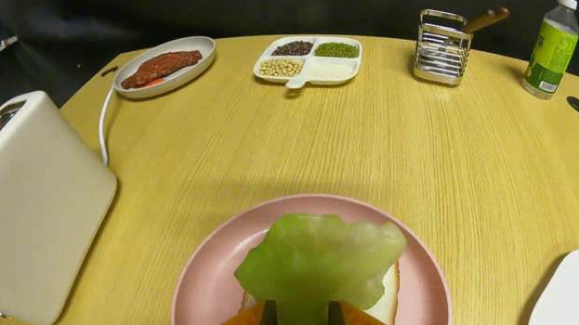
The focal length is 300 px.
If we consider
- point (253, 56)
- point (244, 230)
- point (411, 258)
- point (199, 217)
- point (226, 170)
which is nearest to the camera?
point (411, 258)

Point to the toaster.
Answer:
(19,214)

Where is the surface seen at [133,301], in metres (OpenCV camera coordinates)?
(-0.148, 0.142, 0.227)

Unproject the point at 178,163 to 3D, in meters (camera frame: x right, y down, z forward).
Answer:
(-0.133, 0.000, 0.352)

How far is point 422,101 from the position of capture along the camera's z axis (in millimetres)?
382

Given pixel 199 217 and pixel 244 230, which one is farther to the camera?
pixel 199 217

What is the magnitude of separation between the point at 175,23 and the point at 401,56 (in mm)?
521

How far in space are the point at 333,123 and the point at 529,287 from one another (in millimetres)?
300

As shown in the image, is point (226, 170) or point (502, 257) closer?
point (502, 257)

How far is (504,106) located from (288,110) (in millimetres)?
314

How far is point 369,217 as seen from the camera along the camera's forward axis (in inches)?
9.10

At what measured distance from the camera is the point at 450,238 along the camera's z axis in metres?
0.237

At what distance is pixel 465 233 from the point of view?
0.237 meters

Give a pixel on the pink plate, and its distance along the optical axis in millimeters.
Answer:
(205, 288), 207 millimeters

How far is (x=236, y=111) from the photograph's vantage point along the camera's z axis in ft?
1.348

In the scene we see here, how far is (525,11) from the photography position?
1.413 ft

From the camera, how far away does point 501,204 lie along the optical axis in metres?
0.250

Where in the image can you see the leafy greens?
(317, 265)

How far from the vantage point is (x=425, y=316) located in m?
0.175

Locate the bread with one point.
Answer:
(389, 294)

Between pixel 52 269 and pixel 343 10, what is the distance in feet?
2.211
